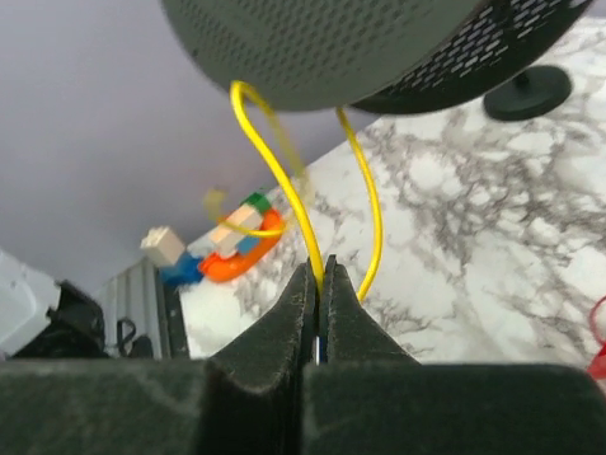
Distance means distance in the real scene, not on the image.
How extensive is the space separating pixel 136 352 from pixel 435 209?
392 mm

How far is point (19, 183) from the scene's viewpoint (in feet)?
2.302

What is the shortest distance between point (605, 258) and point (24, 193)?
70.9 cm

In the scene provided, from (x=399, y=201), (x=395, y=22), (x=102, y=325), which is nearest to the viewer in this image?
(x=395, y=22)

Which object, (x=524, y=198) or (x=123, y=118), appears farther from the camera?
(x=123, y=118)

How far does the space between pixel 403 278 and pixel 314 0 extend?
1.206 feet

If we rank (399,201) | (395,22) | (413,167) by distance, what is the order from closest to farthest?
(395,22), (399,201), (413,167)

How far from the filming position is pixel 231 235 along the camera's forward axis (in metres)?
0.616

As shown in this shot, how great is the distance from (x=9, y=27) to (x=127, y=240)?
0.320 meters

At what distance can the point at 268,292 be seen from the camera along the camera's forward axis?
583mm

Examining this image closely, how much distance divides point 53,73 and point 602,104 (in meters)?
0.669

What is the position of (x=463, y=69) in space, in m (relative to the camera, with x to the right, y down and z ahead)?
(0.062, -0.061, 0.186)

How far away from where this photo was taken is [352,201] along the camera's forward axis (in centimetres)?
63.7

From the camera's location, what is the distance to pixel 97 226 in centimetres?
75.8

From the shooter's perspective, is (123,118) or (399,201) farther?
(123,118)

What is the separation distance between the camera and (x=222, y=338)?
22.18 inches

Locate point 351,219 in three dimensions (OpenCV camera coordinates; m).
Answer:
(0.060, -0.010, 0.609)

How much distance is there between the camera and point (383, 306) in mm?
477

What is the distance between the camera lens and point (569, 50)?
2.118 ft

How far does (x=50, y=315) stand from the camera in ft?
1.511

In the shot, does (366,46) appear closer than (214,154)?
Yes

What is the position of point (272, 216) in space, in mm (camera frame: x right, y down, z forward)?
(-40, -15, 673)

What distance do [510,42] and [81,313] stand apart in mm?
456
